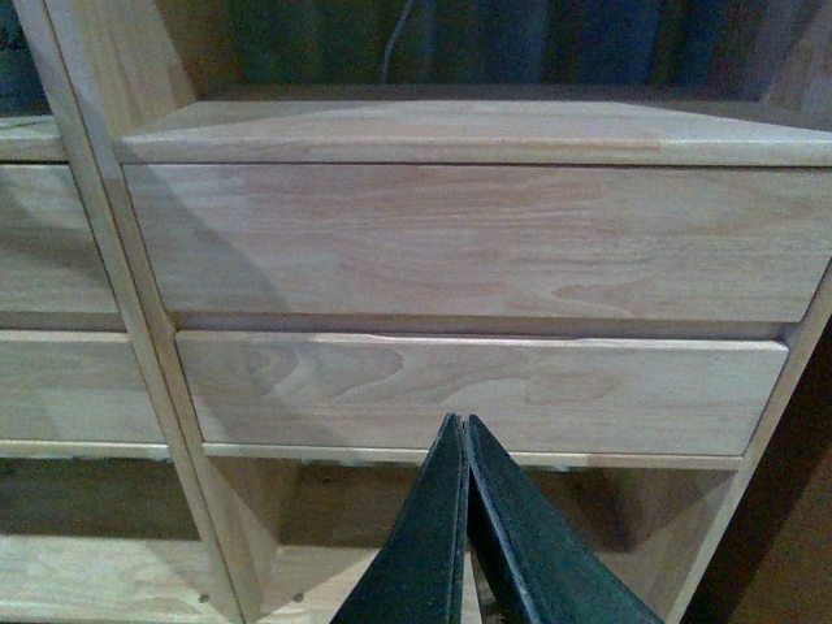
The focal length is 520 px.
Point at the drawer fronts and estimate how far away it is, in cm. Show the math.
Location: (468, 390)
Opposite edges: (190, 389), (766, 399)
Apparent size = √((766 − 190)² + (399 − 389)²) = 576 px
Actual size ≈ 55.4 cm
Distance from the camera = focal length × actual size ÷ apparent size = 520 × 55.4 ÷ 576 = 50.0 cm
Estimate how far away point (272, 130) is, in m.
0.398
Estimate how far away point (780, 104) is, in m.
0.467
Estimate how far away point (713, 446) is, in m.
0.521
